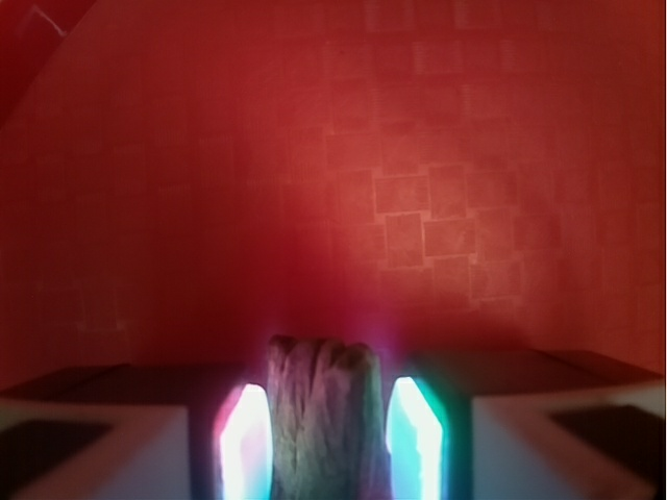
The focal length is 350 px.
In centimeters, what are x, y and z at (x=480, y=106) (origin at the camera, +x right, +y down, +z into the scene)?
(3.4, -3.1, 6.9)

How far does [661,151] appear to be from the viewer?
0.067 metres

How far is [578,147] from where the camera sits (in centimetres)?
6.8

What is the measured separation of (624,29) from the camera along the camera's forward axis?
6.6 cm

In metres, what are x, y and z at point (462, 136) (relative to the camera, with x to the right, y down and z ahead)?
(0.030, -0.024, 0.069)

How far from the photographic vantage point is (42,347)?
0.075 metres

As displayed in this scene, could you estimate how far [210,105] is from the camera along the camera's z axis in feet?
0.232

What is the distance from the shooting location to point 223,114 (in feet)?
0.232

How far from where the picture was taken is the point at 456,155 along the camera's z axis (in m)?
0.070

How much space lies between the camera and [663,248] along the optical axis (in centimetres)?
6.9

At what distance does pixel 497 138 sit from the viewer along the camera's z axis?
0.069 metres
